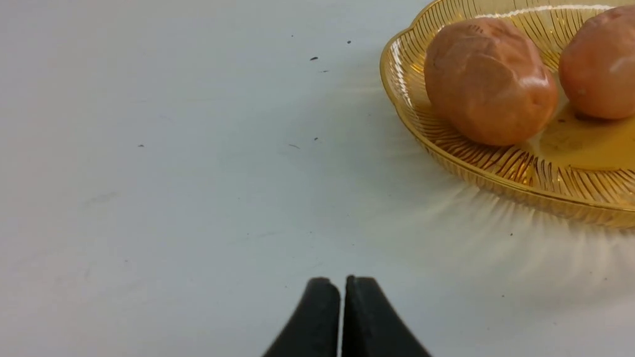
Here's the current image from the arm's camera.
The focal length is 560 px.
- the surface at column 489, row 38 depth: 0.295 m.
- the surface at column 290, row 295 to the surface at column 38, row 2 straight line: 0.440 m.
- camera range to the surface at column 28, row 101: 0.410 m.
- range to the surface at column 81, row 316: 0.261 m.
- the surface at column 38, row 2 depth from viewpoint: 0.544 m.
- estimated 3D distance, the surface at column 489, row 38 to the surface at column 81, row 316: 0.244 m.
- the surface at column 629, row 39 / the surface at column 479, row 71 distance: 0.082 m.
